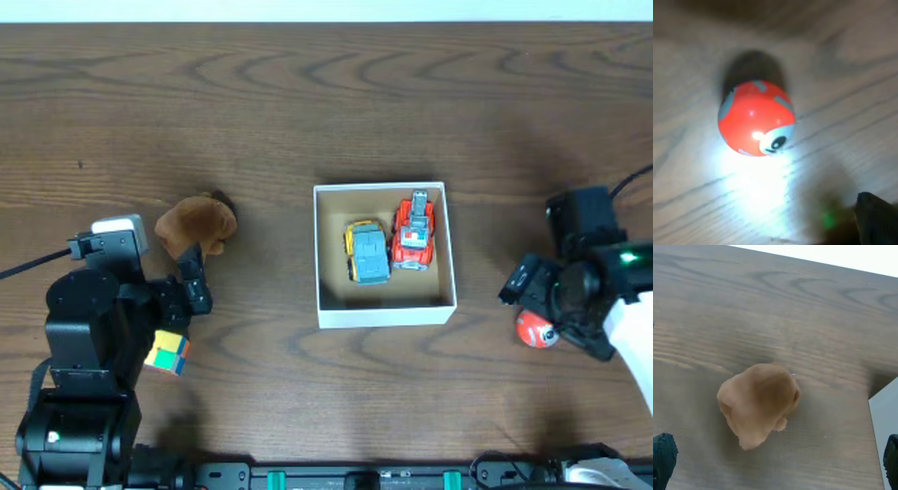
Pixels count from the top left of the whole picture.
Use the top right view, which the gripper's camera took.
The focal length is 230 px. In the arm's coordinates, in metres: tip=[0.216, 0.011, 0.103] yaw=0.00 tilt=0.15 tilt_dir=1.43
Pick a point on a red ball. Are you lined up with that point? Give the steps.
Red ball: pixel (756, 116)
Going straight down, the gripper lands at: (745, 146)
Gap right in the picture: about 0.007 m
Gap up in the picture: about 0.022 m
Picture right, in the arm's axes = (cos(yaw), sin(yaw)) = (cos(0.00), sin(0.00)) = (1.000, 0.000)
Picture up, in the arm's axes = (-sin(yaw), cos(yaw)) = (0.000, 1.000)
Move = gap right * picture right + gap up * picture up = 0.007 * (1.000, 0.000) + 0.022 * (0.000, 1.000) = (0.007, 0.022) m
Target = tip + move = (0.216, 0.011) + (0.007, 0.022) = (0.223, 0.033) m
Length of the move = sqrt(0.007^2 + 0.022^2) = 0.023 m
Lined up (within 0.02 m)? 0.023 >= 0.02, so no
